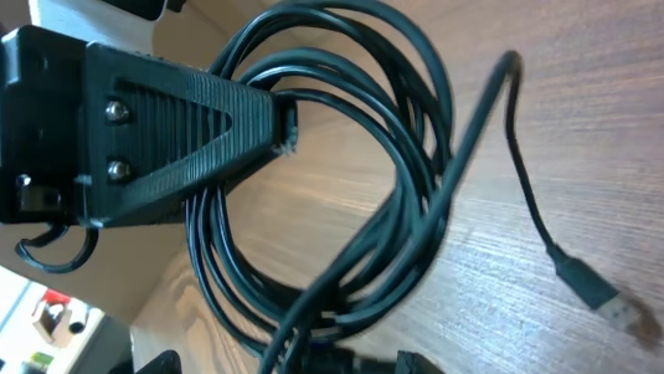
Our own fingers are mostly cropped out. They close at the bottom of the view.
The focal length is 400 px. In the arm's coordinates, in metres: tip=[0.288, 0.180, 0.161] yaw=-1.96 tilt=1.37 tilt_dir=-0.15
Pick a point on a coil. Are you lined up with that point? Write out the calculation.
Coil: at (399, 213)
Spot straight below the gripper: below the picture
Offset right in the picture ~ 0.031 m
Offset up in the picture ~ 0.037 m
Picture right, in the arm's axes = (cos(yaw), sin(yaw)) = (cos(-1.96), sin(-1.96)) = (-0.379, -0.925)
Picture up, in the arm's axes = (-sin(yaw), cos(yaw)) = (0.925, -0.379)
Move = offset right * picture right + offset up * picture up = 0.031 * (-0.379, -0.925) + 0.037 * (0.925, -0.379) = (0.022, -0.043) m
Goal = tip + move = (0.288, 0.180) + (0.022, -0.043) = (0.310, 0.137) m
Distance to move = sqrt(0.022**2 + (-0.043)**2) = 0.048 m
Lined up (within 0.02 m)? 0.048 >= 0.02, so no
